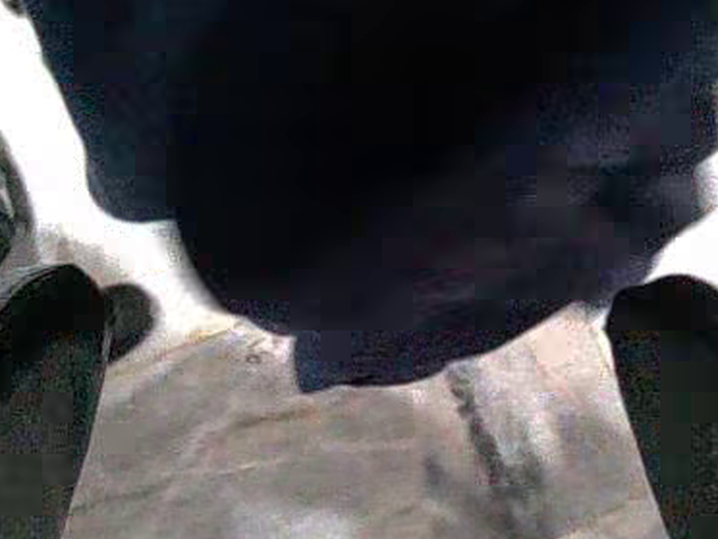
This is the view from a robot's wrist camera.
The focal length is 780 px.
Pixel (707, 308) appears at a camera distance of 0.087 m.
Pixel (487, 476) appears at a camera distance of 0.709 m.
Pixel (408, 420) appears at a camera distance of 0.723 m.
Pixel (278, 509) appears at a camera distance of 0.691 m.
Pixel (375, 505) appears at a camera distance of 0.697 m.
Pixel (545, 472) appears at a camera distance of 0.713 m.
